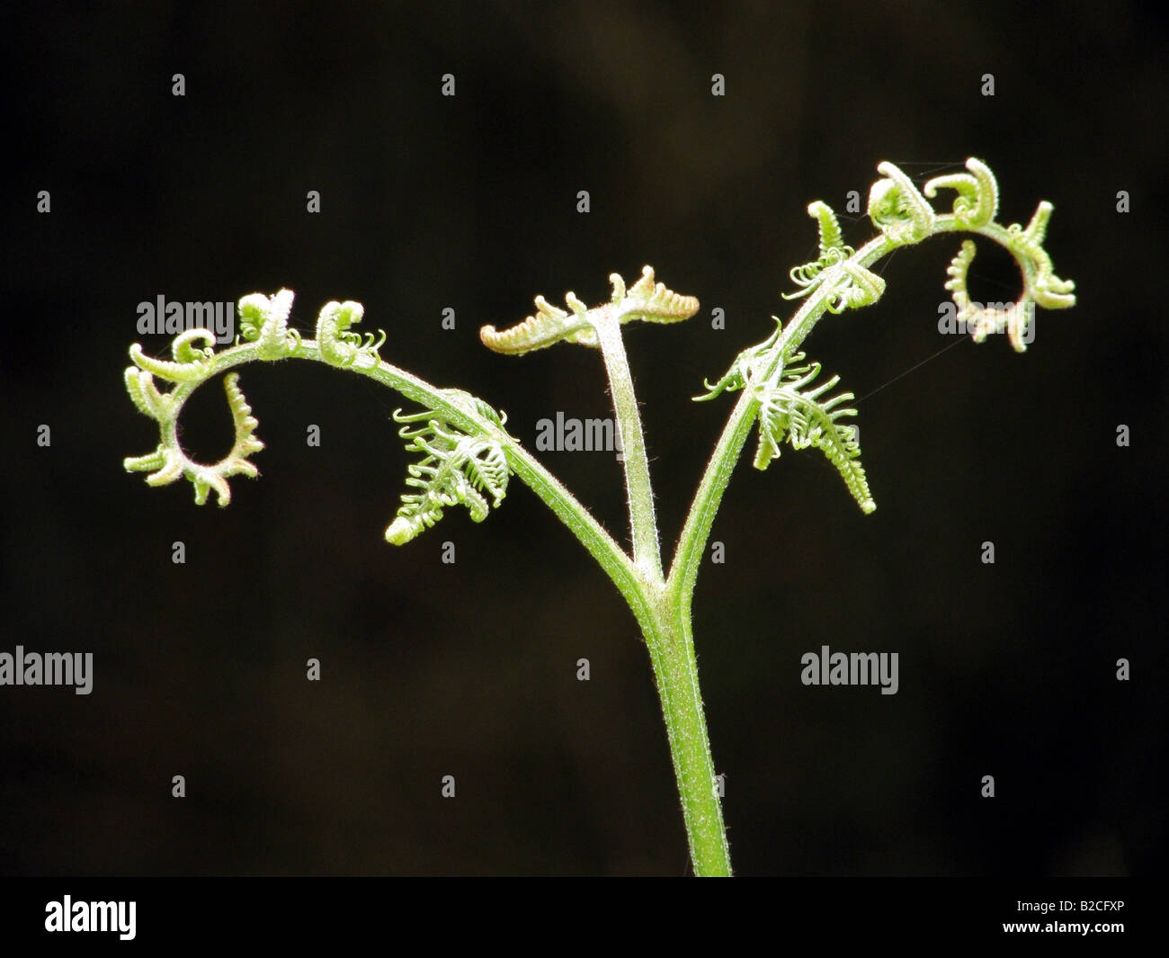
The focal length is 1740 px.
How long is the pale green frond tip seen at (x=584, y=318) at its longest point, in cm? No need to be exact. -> 3 centimetres
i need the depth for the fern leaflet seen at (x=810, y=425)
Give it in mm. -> 210 millimetres
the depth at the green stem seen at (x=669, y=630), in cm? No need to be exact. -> 21 centimetres
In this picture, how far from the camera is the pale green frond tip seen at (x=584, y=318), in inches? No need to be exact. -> 9 inches
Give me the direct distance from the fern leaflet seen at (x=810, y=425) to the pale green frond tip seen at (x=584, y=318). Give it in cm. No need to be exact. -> 3 centimetres
